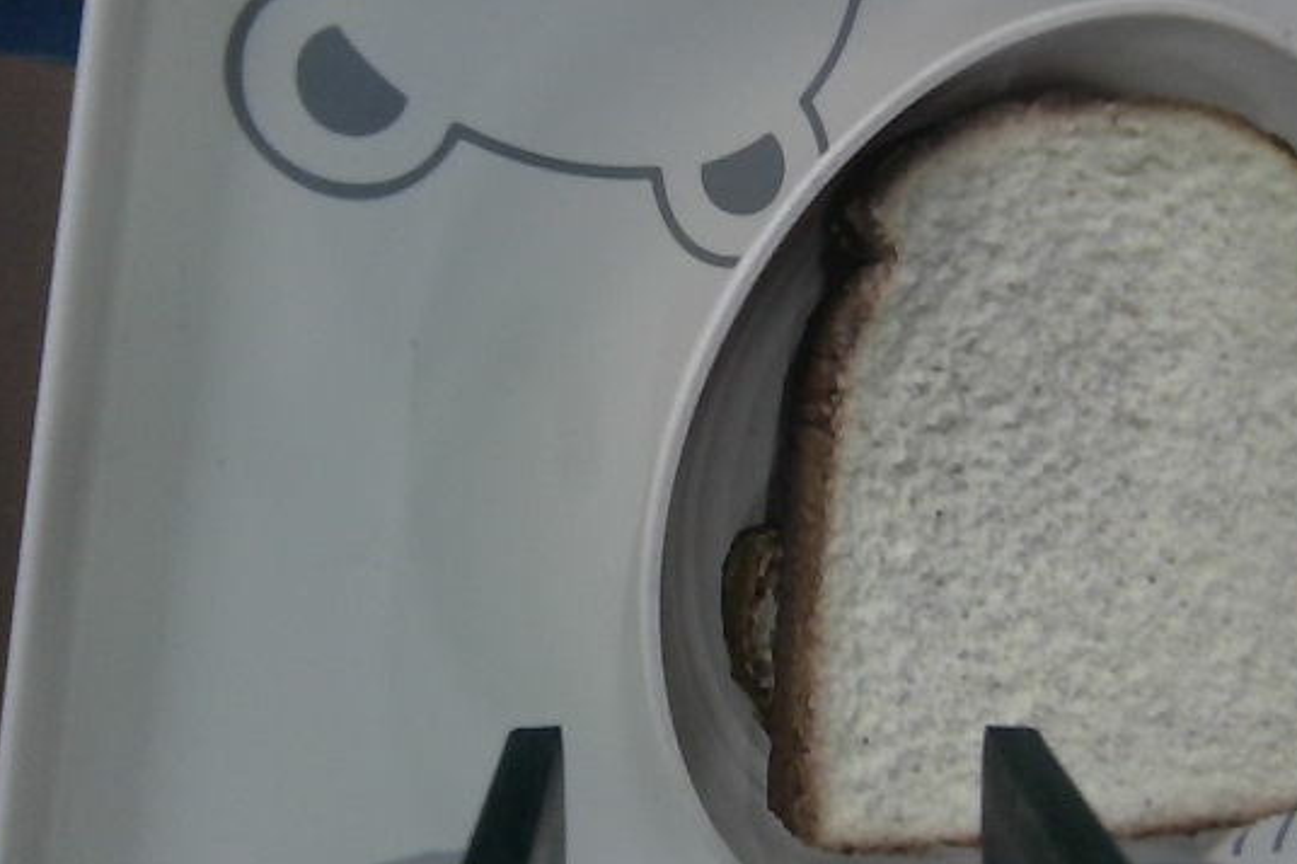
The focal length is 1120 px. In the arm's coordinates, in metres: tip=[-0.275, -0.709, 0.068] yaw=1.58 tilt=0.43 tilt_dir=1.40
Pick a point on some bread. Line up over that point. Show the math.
Bread: at (1087, 502)
Spot straight below the gripper: (620, 637)
Gap right in the picture ≈ 0.088 m
Gap up in the picture ≈ 0.021 m
Picture right, in the arm's axes = (cos(yaw), sin(yaw)) = (cos(1.58), sin(1.58)) = (-0.009, 1.000)
Picture up, in the arm's axes = (-sin(yaw), cos(yaw)) = (-1.000, -0.009)
Move = gap right × picture right + gap up × picture up = 0.088 × (-0.009, 1.000) + 0.021 × (-1.000, -0.009) = (-0.022, 0.088) m
New position = tip + move = (-0.275, -0.709) + (-0.022, 0.088) = (-0.297, -0.621) m
Length of the move = √((-0.022)² + 0.088²) = 0.091 m
Already lined up (within 0.02 m)? 0.091 ≥ 0.02, so no
